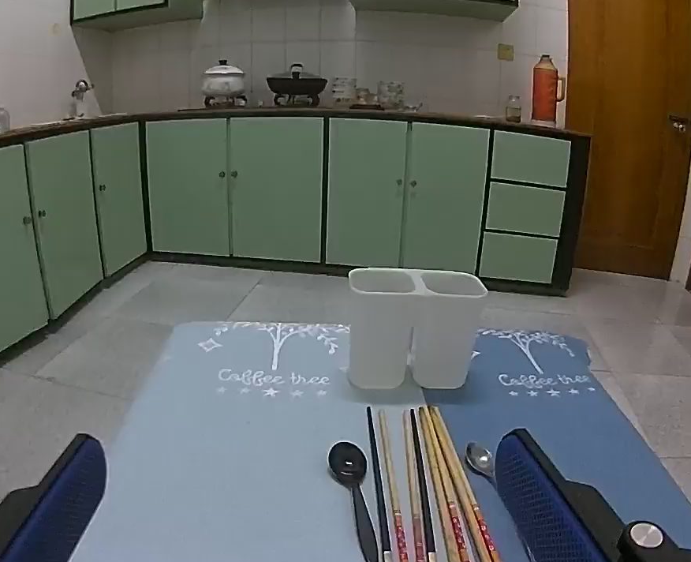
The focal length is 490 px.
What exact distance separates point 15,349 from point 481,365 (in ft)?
5.39

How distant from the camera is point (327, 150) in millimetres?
2112

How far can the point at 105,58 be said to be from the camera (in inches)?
98.85

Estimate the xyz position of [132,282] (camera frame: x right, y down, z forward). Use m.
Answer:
(-1.011, 0.001, 2.155)

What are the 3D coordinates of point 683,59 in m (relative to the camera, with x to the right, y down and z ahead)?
(2.024, -1.301, 2.114)

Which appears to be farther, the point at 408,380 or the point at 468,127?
the point at 468,127

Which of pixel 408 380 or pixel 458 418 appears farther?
pixel 408 380

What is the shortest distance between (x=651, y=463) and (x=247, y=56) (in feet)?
8.83

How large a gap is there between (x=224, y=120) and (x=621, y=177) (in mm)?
2196

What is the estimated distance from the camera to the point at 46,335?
1.60m

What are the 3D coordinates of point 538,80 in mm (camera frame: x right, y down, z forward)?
(917, -935, 2003)

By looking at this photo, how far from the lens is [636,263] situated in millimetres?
2596

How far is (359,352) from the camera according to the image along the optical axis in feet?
1.75

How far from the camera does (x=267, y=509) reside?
0.37 m

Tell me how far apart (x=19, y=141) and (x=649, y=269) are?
10.794 ft

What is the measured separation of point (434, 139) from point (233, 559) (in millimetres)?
1954

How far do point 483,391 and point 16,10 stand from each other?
255.6cm

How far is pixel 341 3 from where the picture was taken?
2.33 m

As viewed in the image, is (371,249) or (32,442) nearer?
(32,442)

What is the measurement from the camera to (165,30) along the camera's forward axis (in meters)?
2.49

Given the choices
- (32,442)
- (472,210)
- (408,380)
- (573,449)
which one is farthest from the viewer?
(472,210)

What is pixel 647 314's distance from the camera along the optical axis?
204.9cm

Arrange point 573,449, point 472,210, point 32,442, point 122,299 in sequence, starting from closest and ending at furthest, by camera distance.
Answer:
point 573,449 < point 32,442 < point 122,299 < point 472,210
